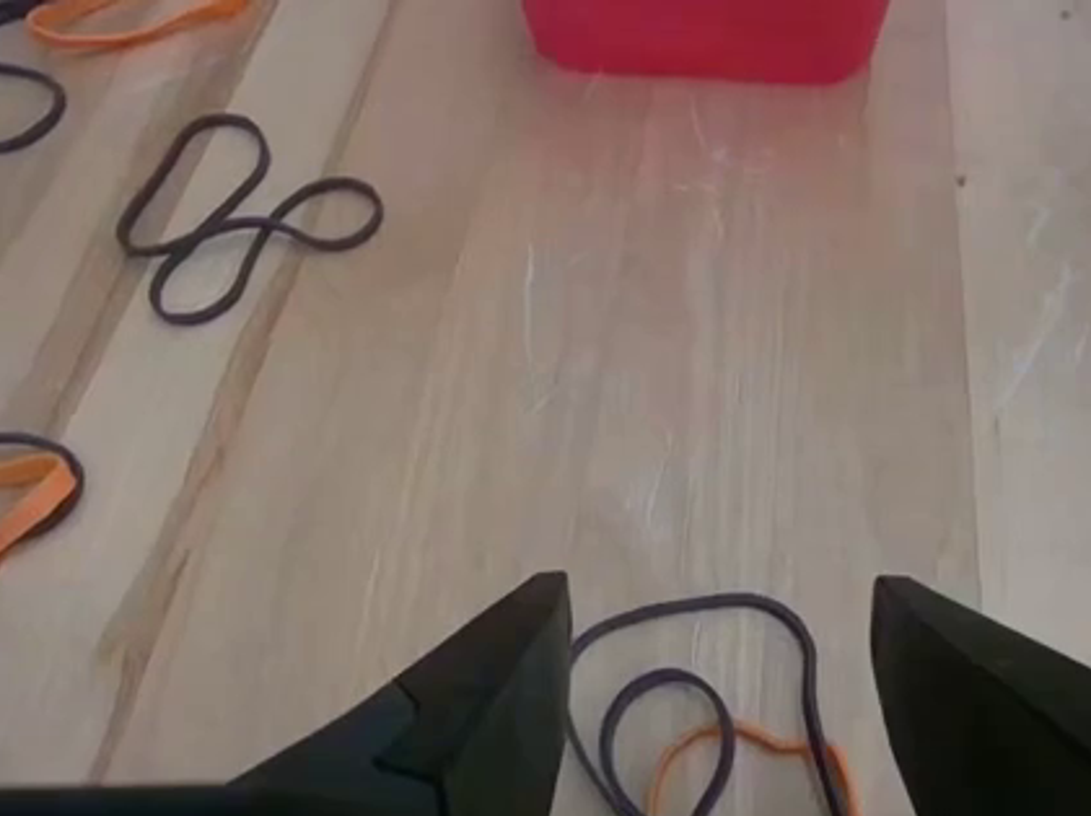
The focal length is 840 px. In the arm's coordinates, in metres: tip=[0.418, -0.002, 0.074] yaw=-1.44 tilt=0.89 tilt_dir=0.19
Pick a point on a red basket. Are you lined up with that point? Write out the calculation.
Red basket: at (739, 40)
Going straight down, the gripper lands at: (727, 743)
Error right in the picture ≈ 0.013 m
Error up in the picture ≈ 0.200 m
Picture right, in the arm's axes = (cos(yaw), sin(yaw)) = (cos(-1.44), sin(-1.44)) = (0.130, -0.991)
Picture up, in the arm's axes = (-sin(yaw), cos(yaw)) = (0.991, 0.130)
Move = error right × picture right + error up × picture up = 0.013 × (0.130, -0.991) + 0.200 × (0.991, 0.130) = (0.200, 0.013) m
Target = tip + move = (0.418, -0.002) + (0.200, 0.013) = (0.618, 0.011) m
Distance to move = √(0.200² + 0.013²) = 0.200 m
Lined up (within 0.02 m)? 0.200 ≥ 0.02, so no
